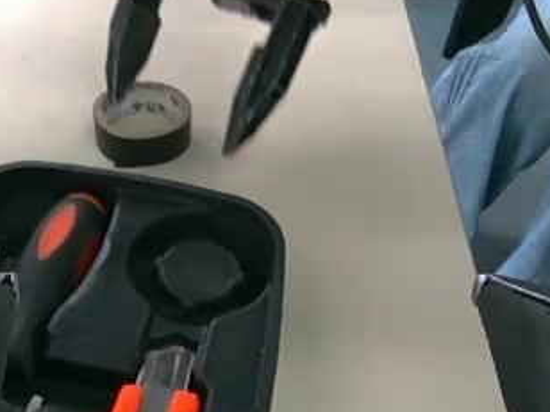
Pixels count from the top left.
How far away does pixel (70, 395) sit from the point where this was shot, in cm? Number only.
24.1
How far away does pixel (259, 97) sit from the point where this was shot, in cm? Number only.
32.2
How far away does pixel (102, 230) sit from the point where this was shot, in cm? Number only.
28.9
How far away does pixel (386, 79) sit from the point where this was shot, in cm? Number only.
42.3
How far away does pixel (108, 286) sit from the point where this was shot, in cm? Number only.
25.9
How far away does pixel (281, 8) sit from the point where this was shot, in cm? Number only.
32.1
